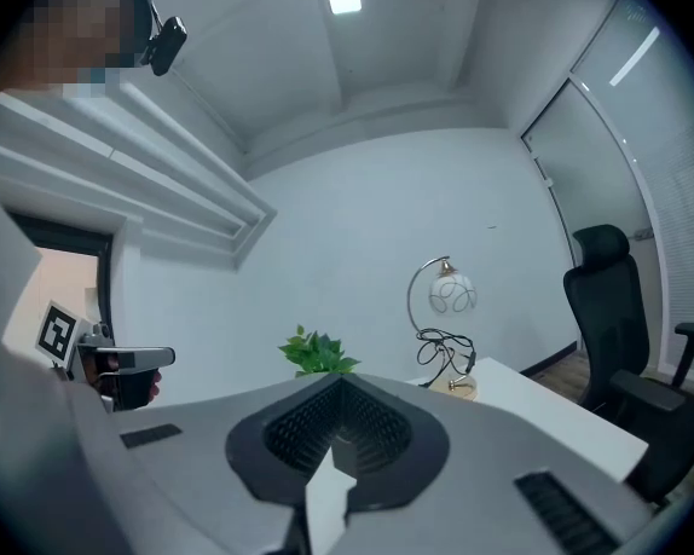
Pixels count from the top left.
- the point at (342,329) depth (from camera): 1.41 m
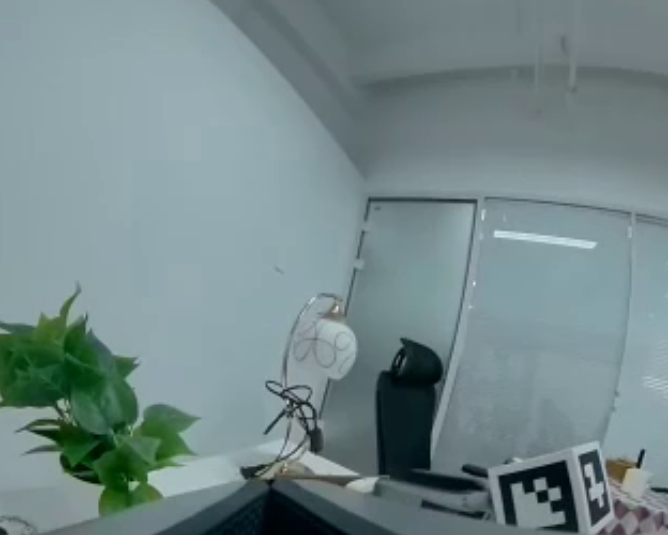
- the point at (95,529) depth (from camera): 0.05 m
